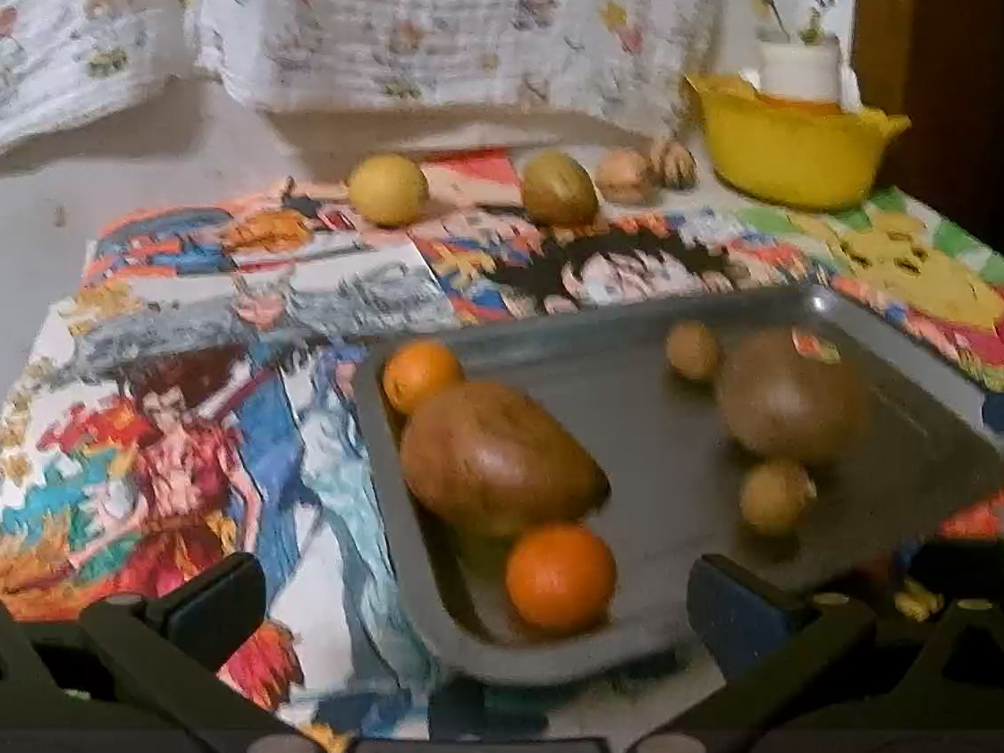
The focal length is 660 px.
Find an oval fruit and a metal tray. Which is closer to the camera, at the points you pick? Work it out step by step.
Oval fruit: at (561, 575), depth ≈ 19.0 cm
Metal tray: at (924, 458), depth ≈ 26.2 cm
Depths: 19.0 < 26.2
Answer: oval fruit
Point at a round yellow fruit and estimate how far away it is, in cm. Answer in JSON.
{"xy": [388, 188], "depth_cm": 47.5}
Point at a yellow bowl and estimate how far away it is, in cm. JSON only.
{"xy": [775, 151], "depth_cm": 51.0}
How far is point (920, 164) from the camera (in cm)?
58.8
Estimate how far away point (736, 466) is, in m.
0.266
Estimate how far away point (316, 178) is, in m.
0.557
